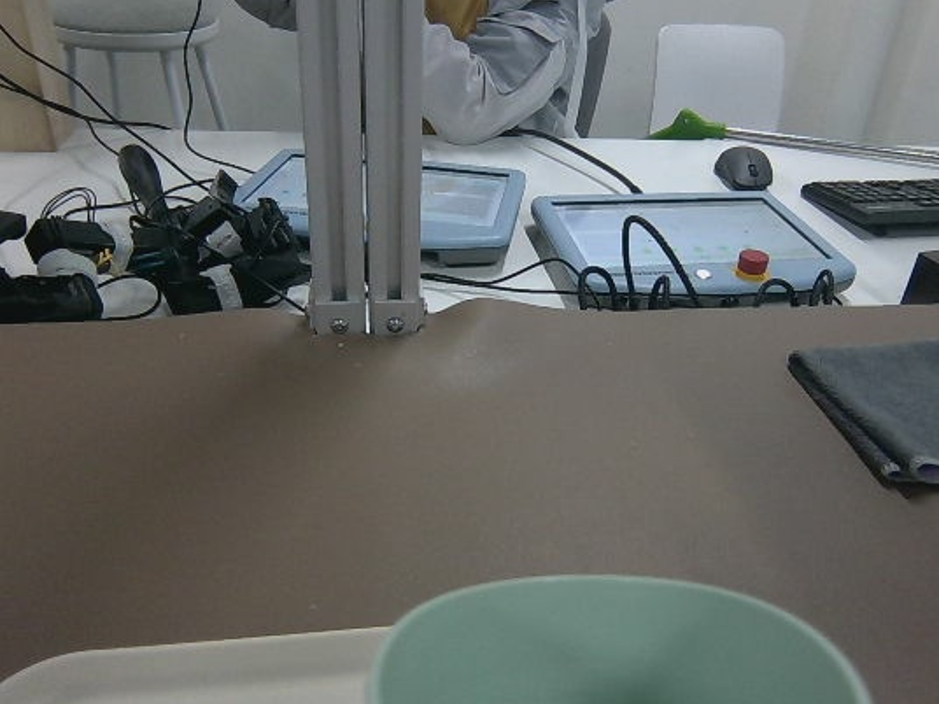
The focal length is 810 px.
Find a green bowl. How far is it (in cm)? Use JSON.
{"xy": [573, 675], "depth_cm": 18.4}
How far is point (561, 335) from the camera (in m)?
0.529
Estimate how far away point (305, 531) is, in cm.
36.5
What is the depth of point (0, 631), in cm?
30.8
